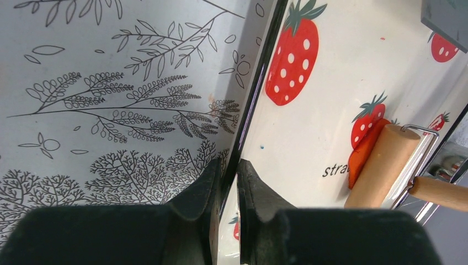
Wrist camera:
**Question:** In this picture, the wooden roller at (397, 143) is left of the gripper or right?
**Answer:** right

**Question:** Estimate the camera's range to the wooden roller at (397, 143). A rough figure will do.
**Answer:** 0.22 m

